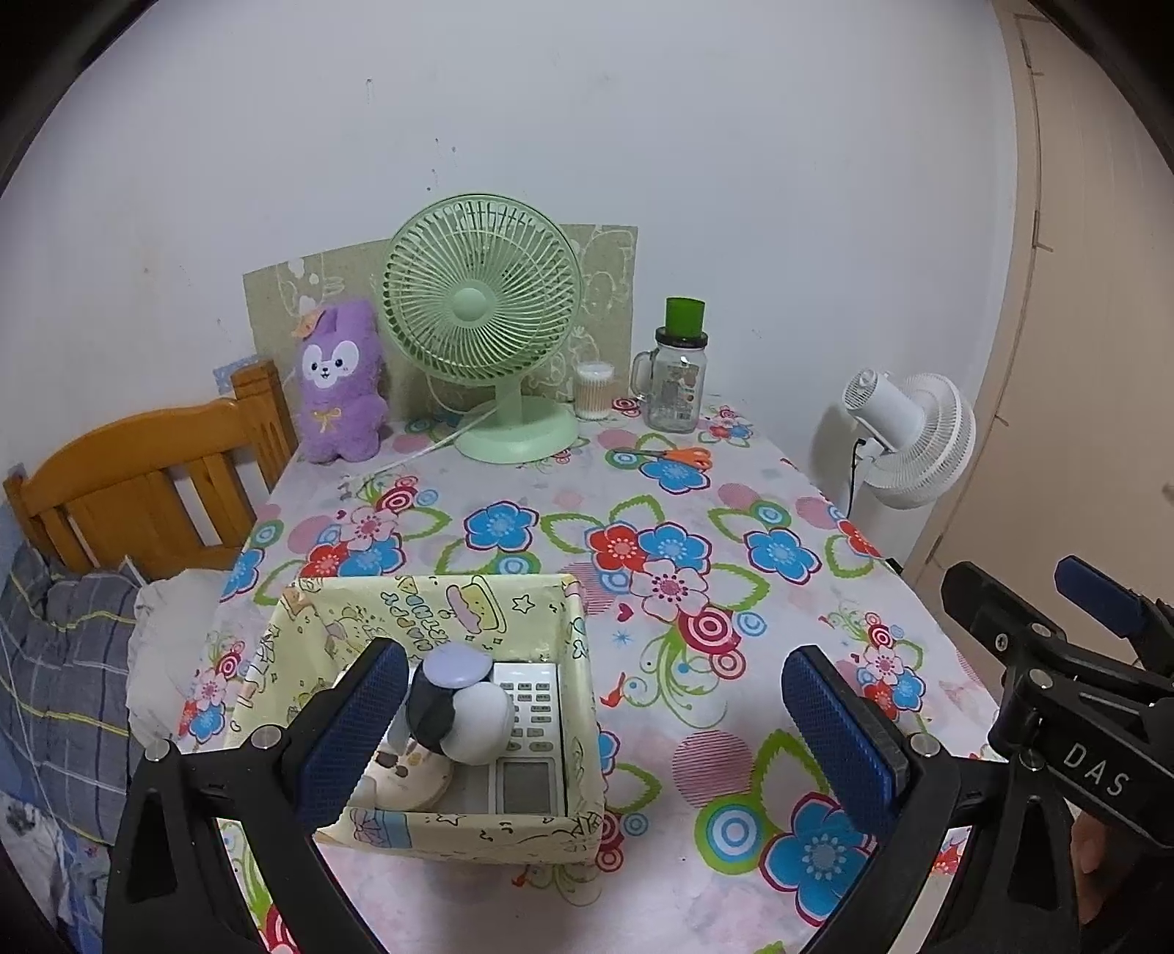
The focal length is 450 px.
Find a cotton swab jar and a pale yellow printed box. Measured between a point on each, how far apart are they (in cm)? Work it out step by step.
Cotton swab jar: pixel (595, 390), depth ≈ 63.4 cm
Pale yellow printed box: pixel (470, 599), depth ≈ 26.8 cm
Difference in the image plane ≈ 24.3 cm
Depth difference = 63.4 - 26.8 = 36.6 cm
Straight-line distance = √(difference in the image plane² + depth difference²) = √(24.3² + 36.6²) = 43.9 cm
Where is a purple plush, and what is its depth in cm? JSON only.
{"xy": [342, 382], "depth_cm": 50.8}
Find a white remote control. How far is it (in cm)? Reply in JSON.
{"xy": [525, 742], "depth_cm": 24.8}
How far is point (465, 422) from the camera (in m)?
0.609
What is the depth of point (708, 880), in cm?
19.6
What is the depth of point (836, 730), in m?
0.078
